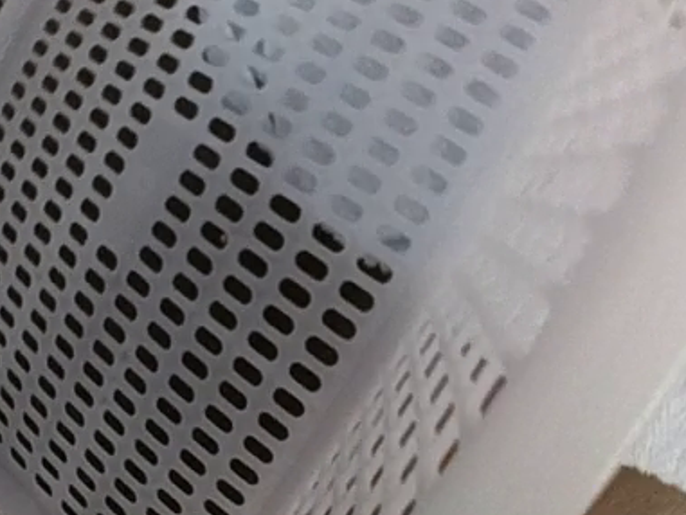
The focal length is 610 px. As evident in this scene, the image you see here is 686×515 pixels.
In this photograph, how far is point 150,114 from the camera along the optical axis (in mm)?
201

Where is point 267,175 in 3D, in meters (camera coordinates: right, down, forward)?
(-0.024, -0.026, 0.188)

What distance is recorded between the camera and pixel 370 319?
0.174 metres

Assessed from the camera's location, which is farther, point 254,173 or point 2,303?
point 2,303

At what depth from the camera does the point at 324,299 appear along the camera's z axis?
0.179m

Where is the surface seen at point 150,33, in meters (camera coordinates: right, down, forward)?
(-0.069, -0.082, 0.202)

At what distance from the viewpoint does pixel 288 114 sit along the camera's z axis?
0.612ft

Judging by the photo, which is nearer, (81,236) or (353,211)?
(353,211)

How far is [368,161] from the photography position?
0.586ft

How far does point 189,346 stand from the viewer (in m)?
0.191

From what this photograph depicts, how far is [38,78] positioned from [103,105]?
0.037m

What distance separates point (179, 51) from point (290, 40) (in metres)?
0.042

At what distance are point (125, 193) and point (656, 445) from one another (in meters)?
0.191

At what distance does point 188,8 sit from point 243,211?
78 millimetres

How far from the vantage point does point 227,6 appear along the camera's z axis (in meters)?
0.195

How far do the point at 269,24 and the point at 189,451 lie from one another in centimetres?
14.2

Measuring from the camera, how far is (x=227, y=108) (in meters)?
0.194

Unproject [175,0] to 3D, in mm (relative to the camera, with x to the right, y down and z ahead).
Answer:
(-60, -93, 200)

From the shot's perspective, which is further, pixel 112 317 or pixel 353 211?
pixel 112 317

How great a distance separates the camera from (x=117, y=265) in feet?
0.656
